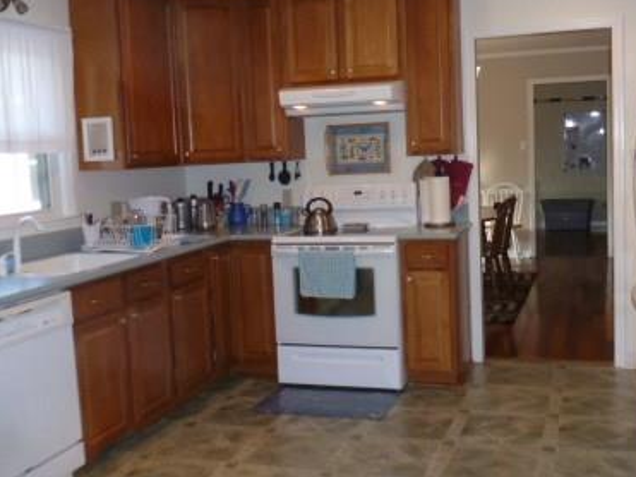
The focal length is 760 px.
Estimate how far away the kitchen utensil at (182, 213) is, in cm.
497.0
